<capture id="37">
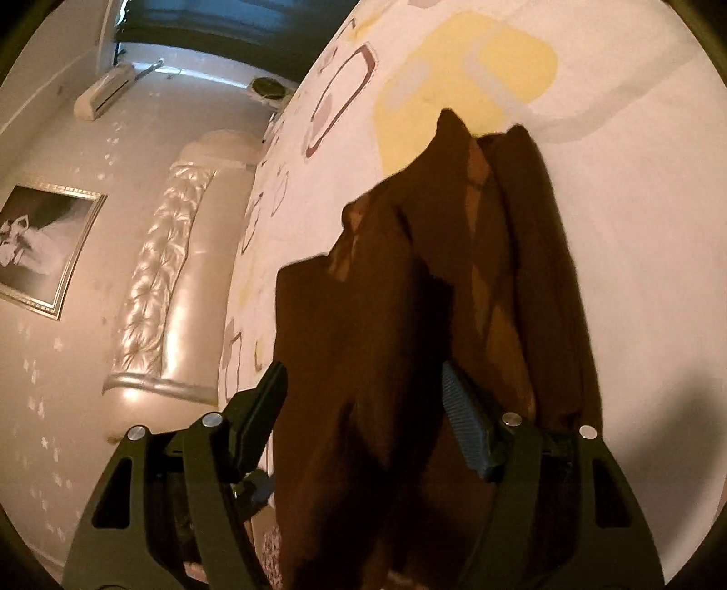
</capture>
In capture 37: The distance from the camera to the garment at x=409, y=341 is 12.3 cm.
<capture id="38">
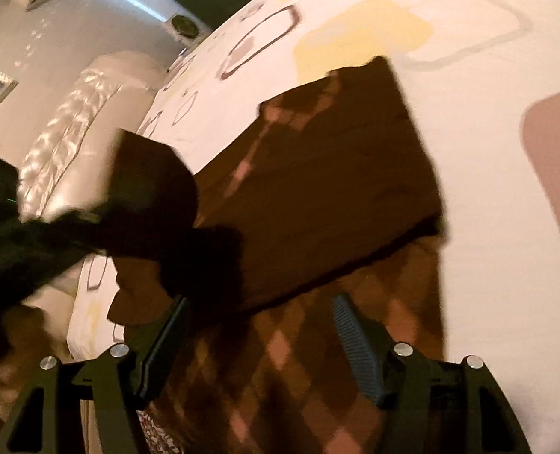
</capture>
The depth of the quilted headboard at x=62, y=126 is 98.4 cm.
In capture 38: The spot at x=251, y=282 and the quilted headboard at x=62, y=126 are 152.8 cm apart.
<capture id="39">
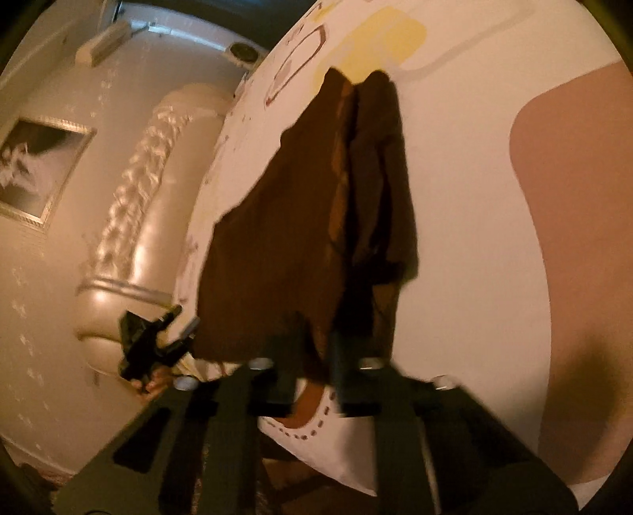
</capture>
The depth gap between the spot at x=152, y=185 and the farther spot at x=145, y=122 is 18.0 cm.
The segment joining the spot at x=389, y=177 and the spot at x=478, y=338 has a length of 11.1 cm.
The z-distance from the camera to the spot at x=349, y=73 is 24.9 cm.
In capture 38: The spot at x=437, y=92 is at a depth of 16.1 cm.
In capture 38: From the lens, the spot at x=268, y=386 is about 15.3 cm away.
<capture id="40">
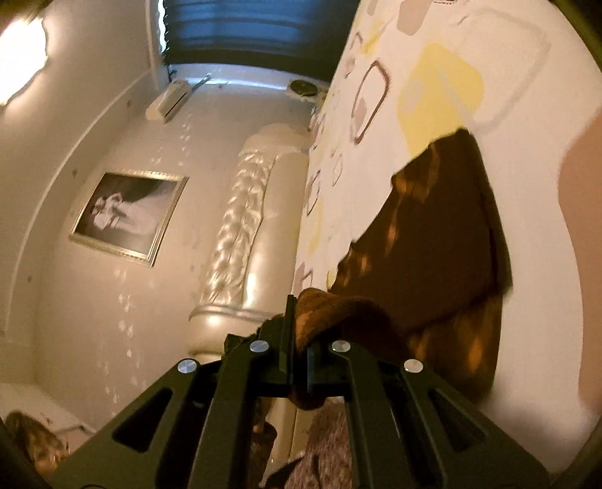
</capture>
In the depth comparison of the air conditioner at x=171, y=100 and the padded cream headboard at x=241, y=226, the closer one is the padded cream headboard.
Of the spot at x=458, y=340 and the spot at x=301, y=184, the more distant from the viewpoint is the spot at x=301, y=184.
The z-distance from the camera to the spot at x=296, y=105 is 253.9 cm.
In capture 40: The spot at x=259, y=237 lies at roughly 146.9 cm from the camera.
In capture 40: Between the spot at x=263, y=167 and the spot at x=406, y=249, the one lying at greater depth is the spot at x=263, y=167.
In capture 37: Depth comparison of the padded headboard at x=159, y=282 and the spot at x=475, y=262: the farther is the padded headboard at x=159, y=282.
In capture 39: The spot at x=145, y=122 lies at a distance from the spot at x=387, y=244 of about 207.4 cm.
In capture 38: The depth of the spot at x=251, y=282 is 20.0 cm.
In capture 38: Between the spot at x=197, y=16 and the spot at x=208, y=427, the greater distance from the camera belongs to the spot at x=197, y=16.
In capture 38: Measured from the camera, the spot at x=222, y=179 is 30.7 cm away.
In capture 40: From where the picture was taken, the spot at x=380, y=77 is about 47.5 cm away.
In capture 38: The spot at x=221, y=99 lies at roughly 47.4 cm from the camera.
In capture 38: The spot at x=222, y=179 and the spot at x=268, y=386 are 23.5 cm apart.
